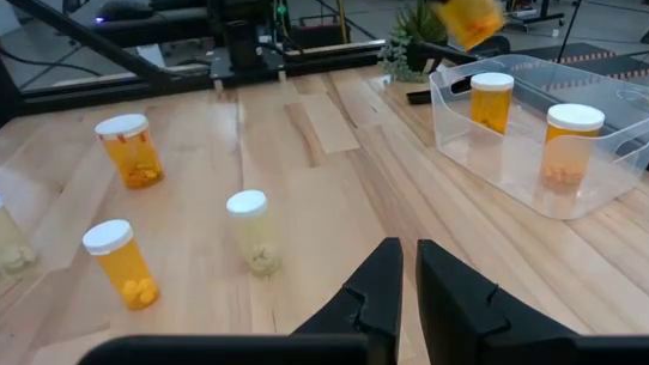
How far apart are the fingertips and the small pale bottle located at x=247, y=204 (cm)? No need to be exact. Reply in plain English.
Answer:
Straight-line range from the fingertips to the small pale bottle located at x=247, y=204: 19 cm.
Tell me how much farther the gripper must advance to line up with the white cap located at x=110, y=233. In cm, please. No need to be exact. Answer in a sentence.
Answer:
Moving straight along its axis, the tool tip reaches the level of the white cap located at x=110, y=233 after 12 cm.
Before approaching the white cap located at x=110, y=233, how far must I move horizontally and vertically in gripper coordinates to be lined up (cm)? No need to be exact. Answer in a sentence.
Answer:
The in-plane displacement from the gripper axis to the white cap located at x=110, y=233 amounts to 18 cm left and 6 cm down.
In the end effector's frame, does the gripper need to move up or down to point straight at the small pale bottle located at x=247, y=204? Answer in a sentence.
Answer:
In the gripper's own frame, the vertical direction toward the small pale bottle located at x=247, y=204 is down.
